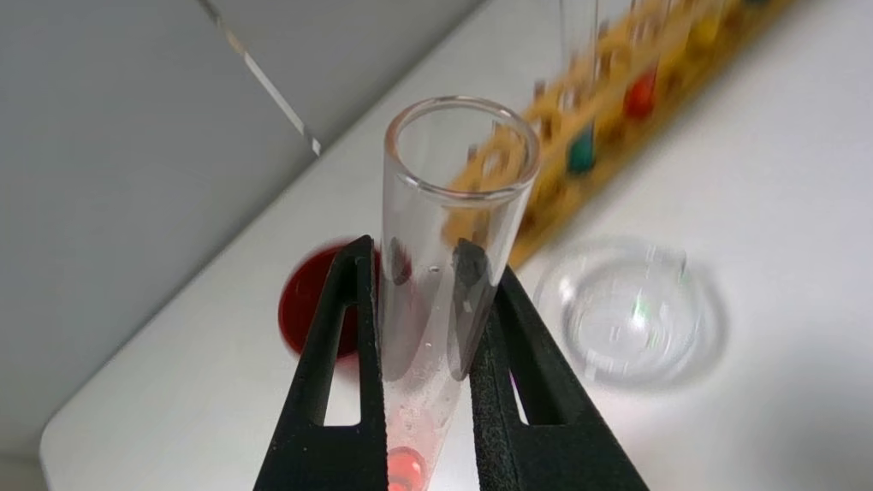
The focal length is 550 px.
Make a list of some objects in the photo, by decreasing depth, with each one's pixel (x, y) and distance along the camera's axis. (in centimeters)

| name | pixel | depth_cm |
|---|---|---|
| red cup | [300, 295] | 36.1 |
| clear glass petri dish | [620, 310] | 35.3 |

